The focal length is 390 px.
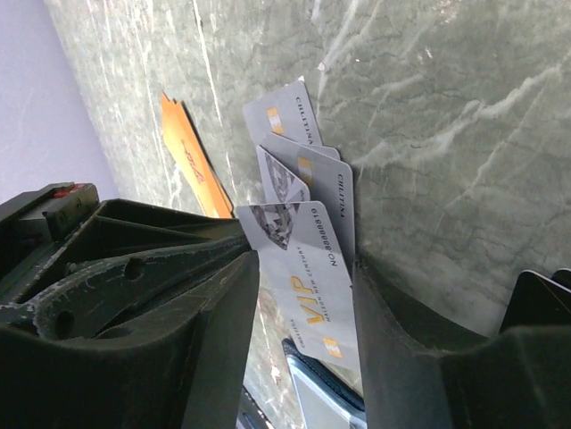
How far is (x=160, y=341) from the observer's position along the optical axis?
6.6 centimetres

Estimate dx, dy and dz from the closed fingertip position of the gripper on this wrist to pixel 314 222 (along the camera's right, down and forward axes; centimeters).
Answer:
(0.4, -1.5, 0.3)

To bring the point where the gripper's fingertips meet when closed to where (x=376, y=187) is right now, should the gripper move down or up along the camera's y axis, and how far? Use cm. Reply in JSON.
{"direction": "up", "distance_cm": 2.7}

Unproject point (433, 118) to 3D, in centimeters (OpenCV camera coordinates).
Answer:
(3.8, -2.5, 9.6)

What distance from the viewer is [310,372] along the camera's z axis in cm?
22.4

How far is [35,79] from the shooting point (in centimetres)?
60.8

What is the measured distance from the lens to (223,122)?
8.24 inches

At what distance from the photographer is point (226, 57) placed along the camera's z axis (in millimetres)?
178

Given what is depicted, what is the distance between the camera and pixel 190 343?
7.1 centimetres

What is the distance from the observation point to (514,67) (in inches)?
2.95

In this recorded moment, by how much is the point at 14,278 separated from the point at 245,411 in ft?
1.413

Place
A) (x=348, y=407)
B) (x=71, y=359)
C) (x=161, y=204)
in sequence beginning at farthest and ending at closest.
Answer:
(x=161, y=204) → (x=348, y=407) → (x=71, y=359)

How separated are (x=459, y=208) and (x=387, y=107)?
34mm

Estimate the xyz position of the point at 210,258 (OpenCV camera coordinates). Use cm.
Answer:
(-3.2, 1.9, 17.2)

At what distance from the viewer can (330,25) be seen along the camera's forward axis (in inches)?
4.50

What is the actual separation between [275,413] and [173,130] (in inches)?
10.88

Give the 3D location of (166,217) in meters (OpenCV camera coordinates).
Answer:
(-0.058, 0.001, 0.196)

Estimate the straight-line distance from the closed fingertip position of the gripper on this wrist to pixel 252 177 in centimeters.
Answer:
7.0

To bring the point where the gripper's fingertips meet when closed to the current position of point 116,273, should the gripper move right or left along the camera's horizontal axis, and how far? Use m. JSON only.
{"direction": "left", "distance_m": 0.064}

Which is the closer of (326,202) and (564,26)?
(564,26)

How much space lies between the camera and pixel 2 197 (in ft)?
2.109

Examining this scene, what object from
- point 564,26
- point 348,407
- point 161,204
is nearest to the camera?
point 564,26

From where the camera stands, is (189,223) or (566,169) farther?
(189,223)

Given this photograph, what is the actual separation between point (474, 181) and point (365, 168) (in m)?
0.039

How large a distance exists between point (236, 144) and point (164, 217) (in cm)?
5.2

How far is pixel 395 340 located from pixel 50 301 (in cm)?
9.3

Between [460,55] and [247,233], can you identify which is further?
[247,233]
